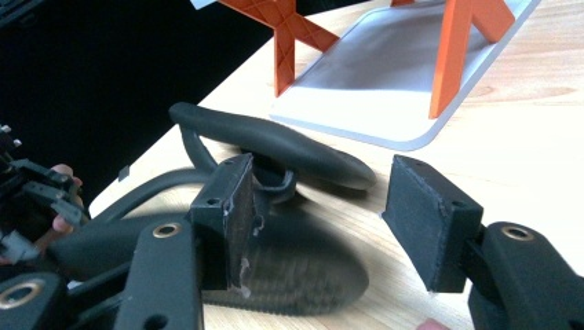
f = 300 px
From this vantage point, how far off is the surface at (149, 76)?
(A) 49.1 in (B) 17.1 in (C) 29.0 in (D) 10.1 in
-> (C)
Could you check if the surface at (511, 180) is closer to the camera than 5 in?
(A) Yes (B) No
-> (B)
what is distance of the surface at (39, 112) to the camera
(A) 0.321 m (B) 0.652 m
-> (B)
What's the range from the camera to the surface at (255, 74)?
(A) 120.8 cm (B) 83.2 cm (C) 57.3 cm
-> (C)
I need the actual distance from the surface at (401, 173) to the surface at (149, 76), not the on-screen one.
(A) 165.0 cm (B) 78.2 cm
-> (B)
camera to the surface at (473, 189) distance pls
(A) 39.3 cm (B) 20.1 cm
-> (B)
